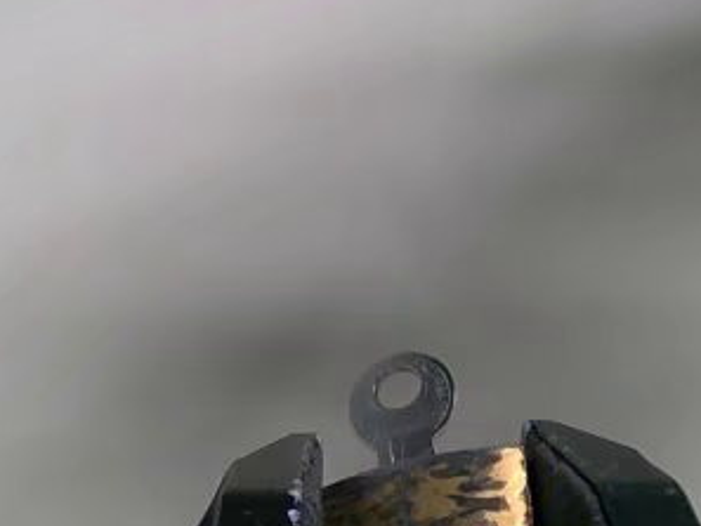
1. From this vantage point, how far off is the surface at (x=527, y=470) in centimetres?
8.9 cm
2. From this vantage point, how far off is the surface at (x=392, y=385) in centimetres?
11.2 cm
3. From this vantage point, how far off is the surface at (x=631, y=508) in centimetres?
7.2 cm
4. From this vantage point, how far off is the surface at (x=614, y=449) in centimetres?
8.5 cm
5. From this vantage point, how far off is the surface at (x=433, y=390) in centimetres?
10.7 cm
